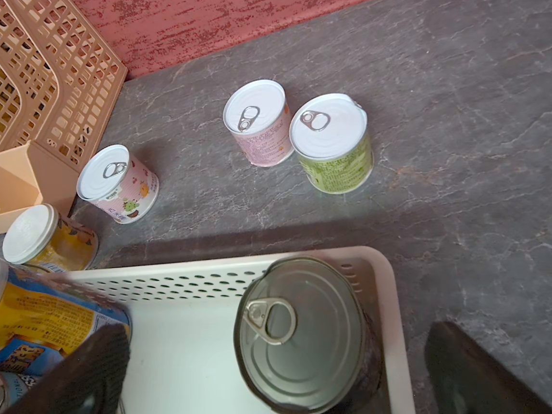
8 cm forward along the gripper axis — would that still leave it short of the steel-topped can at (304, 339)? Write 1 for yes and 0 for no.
0

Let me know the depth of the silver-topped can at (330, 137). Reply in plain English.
30.5 cm.

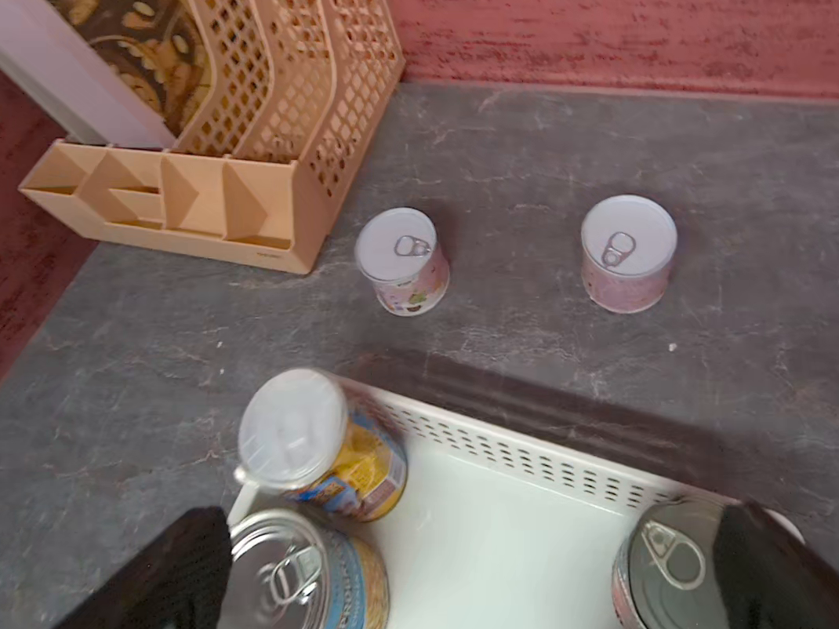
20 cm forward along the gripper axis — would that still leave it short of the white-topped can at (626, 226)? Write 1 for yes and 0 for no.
1

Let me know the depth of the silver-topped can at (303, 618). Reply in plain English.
29.1 cm.

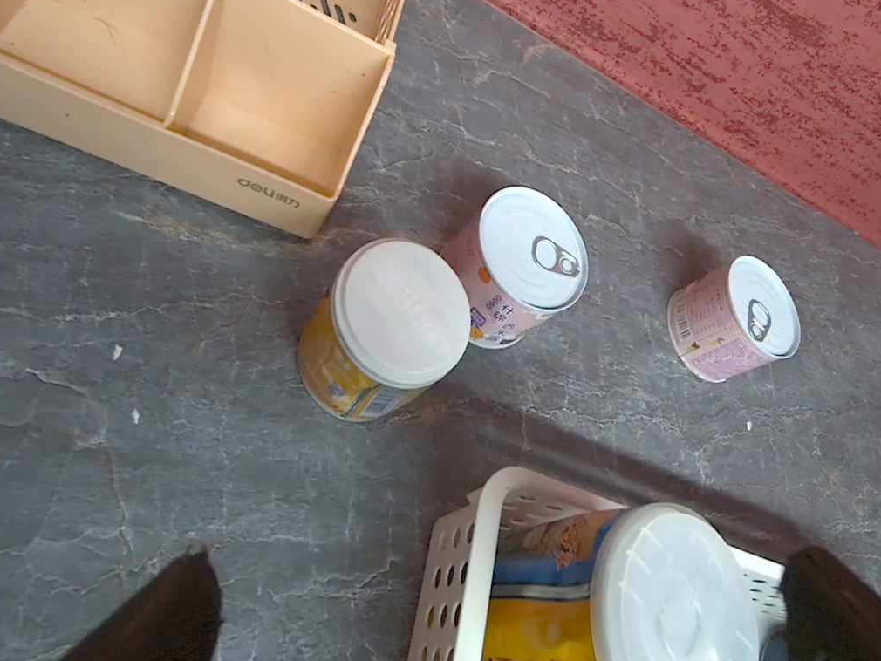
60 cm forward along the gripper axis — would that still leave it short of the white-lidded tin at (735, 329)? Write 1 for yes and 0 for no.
0

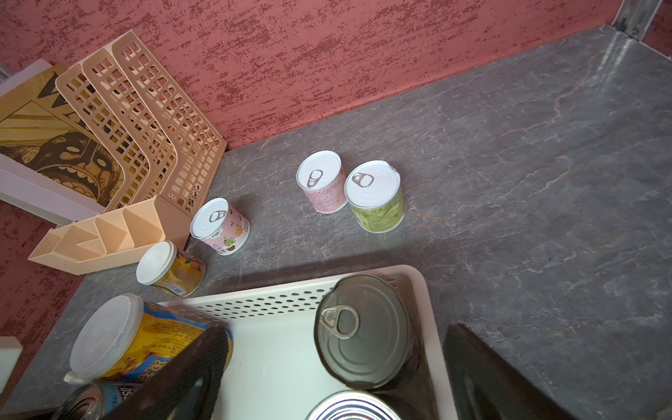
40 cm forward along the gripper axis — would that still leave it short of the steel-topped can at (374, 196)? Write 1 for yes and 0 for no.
0

